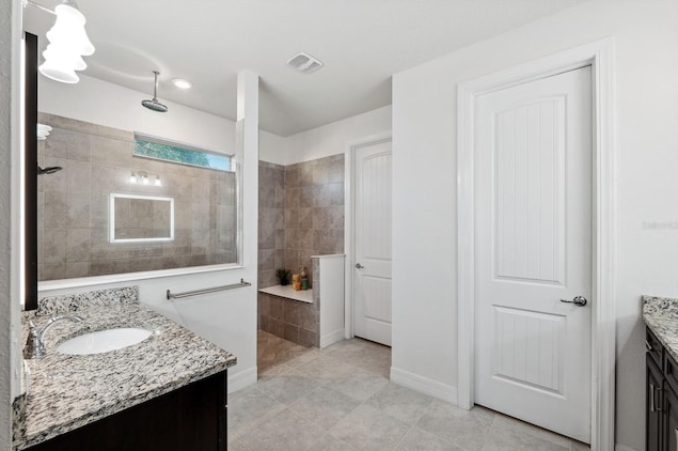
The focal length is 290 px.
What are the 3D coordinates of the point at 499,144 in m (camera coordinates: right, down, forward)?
(1.09, -0.55, 2.00)

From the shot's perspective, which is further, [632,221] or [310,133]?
[310,133]

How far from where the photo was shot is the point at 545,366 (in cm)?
184

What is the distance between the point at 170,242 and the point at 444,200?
232 centimetres

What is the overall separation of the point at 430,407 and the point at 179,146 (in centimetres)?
317

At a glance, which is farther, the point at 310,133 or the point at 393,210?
the point at 310,133

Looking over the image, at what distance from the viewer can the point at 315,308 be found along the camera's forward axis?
3.19m

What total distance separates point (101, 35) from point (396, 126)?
218 centimetres

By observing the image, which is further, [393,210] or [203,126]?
[203,126]

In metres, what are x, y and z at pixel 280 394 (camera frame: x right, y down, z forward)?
(-0.45, 1.30, 2.25)

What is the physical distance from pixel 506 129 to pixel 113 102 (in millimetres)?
3220

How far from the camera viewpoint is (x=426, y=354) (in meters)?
2.25

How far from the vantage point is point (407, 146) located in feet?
7.76

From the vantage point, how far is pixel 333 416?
199 centimetres

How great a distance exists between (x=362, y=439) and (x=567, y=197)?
1.92 m

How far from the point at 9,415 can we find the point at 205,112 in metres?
3.36

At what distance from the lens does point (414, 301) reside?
232 cm

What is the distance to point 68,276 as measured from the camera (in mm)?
2015

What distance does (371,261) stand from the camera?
11.0 feet

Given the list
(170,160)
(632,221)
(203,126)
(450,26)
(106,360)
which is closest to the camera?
(106,360)

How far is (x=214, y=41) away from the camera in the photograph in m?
2.04

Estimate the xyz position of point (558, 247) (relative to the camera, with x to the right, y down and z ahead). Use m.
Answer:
(1.34, 0.13, 1.79)

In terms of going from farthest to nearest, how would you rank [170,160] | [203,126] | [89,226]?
[203,126]
[170,160]
[89,226]
